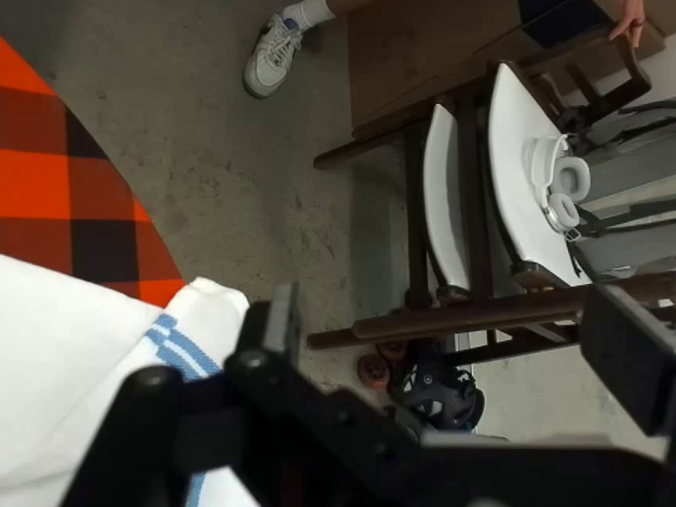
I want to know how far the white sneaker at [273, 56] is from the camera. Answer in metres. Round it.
Roughly 1.46 m.
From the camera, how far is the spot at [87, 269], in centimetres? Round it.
Roughly 34 cm.
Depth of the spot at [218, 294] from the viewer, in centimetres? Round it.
Roughly 38 cm.
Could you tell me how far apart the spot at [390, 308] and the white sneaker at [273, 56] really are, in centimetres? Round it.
Roughly 76 cm.
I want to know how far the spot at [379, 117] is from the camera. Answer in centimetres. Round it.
Roughly 166 cm.
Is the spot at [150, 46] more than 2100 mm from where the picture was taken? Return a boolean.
False
